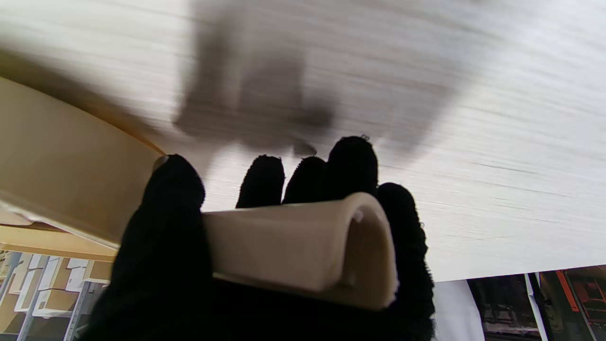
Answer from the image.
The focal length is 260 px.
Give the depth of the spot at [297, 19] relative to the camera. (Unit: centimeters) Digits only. 7.4
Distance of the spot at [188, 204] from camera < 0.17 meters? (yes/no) Yes
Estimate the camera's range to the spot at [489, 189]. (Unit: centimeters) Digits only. 15.5
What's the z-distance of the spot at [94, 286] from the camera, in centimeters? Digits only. 70.3
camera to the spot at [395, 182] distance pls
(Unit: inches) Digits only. 6.1
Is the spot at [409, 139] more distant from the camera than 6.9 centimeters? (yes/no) Yes
